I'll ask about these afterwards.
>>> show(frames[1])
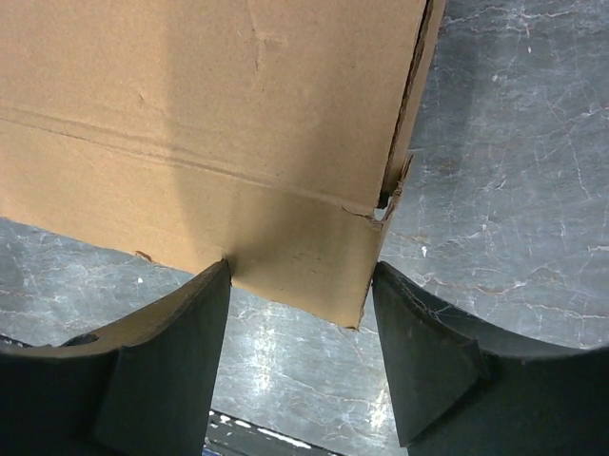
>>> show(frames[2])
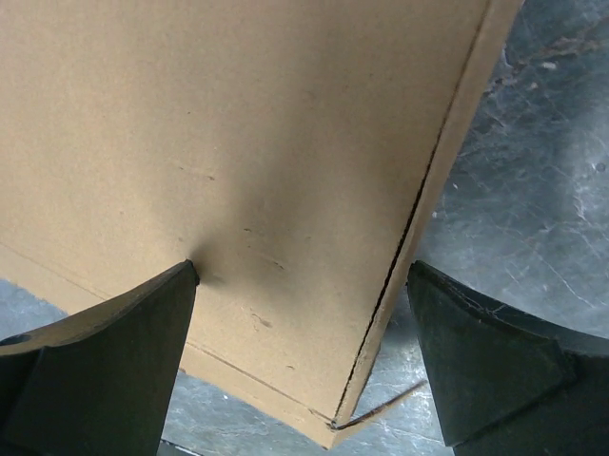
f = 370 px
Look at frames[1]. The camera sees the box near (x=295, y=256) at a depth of 13.6cm.
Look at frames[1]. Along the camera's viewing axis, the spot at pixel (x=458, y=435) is 7.3cm out.
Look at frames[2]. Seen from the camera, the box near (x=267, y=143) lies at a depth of 13.4cm.
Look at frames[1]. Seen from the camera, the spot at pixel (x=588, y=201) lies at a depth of 17.4cm.
